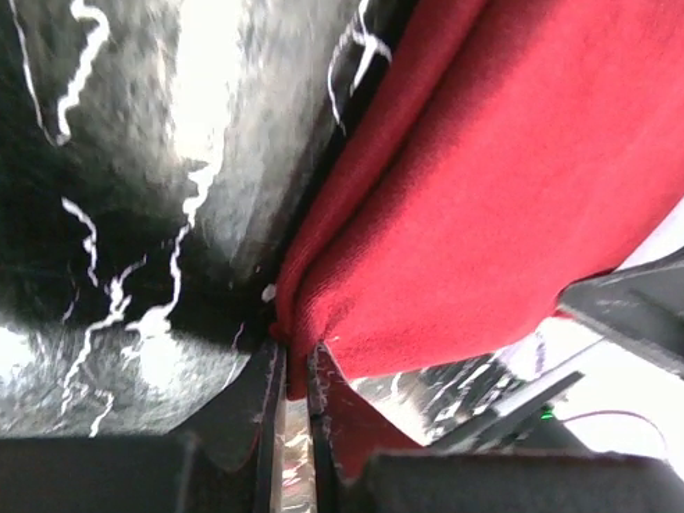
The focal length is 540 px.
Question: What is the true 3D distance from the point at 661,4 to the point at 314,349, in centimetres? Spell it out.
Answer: Twelve centimetres.

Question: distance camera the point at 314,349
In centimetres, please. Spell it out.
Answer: Thirteen centimetres.

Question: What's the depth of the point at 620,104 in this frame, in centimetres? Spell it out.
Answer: Sixteen centimetres.

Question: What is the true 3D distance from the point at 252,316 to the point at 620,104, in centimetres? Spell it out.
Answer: Twelve centimetres.

